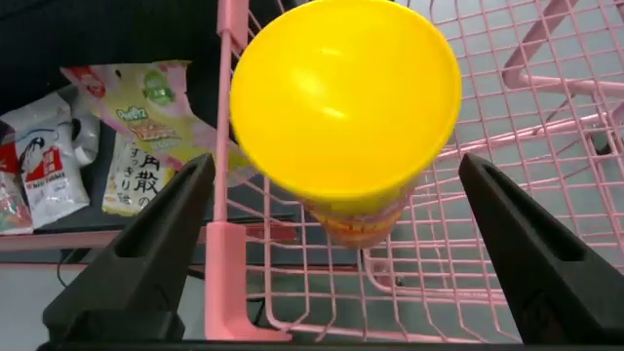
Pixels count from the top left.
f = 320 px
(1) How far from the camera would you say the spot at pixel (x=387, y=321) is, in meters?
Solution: around 0.827 meters
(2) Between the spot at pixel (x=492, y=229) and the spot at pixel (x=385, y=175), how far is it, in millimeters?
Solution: around 44 millimeters
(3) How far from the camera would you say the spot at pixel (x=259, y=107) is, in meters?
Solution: around 0.104 meters
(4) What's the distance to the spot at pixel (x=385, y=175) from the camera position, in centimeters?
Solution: around 9.2 centimeters
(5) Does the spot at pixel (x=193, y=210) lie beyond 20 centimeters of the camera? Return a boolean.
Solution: false
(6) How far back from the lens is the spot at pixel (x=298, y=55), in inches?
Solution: around 4.2 inches
